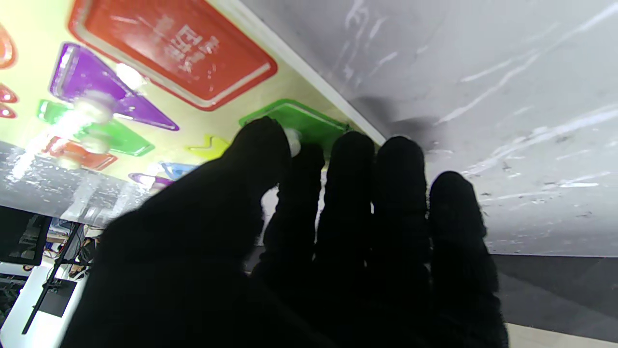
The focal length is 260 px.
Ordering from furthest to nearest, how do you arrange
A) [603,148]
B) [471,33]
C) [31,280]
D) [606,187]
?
[31,280] → [606,187] → [603,148] → [471,33]

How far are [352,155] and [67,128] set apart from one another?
0.522 feet

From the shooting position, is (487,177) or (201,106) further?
(487,177)

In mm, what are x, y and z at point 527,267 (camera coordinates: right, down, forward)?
(255, 114, 307)

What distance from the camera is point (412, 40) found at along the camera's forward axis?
0.07m

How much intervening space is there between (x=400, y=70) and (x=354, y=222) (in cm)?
5.6

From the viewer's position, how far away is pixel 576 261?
28.1 centimetres

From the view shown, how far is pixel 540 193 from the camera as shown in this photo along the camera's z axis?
0.15m

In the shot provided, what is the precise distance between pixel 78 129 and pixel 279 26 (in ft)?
0.46

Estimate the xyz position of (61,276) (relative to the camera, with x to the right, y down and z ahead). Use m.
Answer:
(-2.392, 1.018, 2.485)

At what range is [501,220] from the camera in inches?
8.26

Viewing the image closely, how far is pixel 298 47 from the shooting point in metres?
0.08

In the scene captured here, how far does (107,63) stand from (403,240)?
0.12 m

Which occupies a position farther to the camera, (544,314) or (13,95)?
(544,314)

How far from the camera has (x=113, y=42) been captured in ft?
0.27

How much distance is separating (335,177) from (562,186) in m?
0.13

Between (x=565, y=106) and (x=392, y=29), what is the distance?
0.07 meters

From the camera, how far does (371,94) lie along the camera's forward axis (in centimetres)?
9.6

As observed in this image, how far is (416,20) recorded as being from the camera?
2.68 inches

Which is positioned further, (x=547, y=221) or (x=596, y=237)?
(x=596, y=237)

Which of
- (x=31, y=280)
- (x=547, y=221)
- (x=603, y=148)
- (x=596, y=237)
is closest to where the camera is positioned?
(x=603, y=148)

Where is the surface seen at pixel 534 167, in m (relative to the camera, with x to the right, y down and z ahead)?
(0.108, -0.001, 0.126)

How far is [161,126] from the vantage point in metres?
0.13
